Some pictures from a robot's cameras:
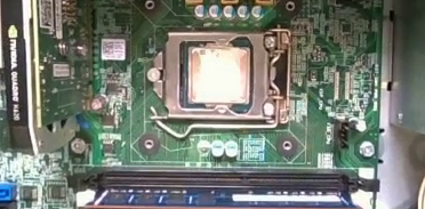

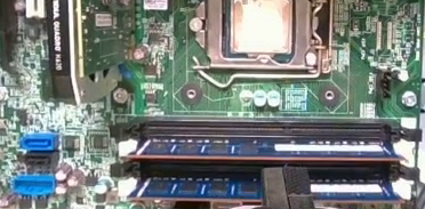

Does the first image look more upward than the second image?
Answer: yes
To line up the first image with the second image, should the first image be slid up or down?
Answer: up
